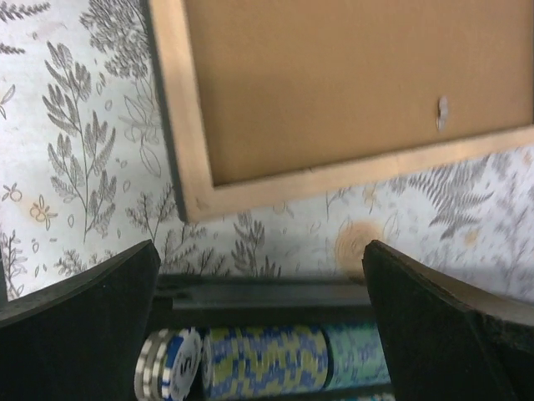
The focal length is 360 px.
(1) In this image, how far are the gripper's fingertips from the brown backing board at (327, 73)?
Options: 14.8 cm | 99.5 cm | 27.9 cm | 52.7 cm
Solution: 14.8 cm
